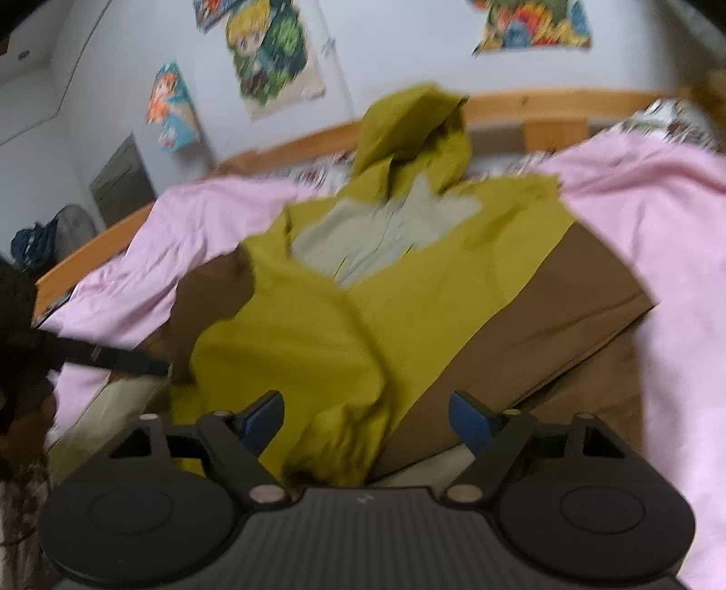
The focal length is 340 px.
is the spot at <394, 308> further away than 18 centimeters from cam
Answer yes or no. Yes
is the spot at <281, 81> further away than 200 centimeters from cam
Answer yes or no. No
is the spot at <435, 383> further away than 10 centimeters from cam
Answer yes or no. Yes
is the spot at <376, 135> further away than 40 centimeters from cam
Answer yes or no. Yes
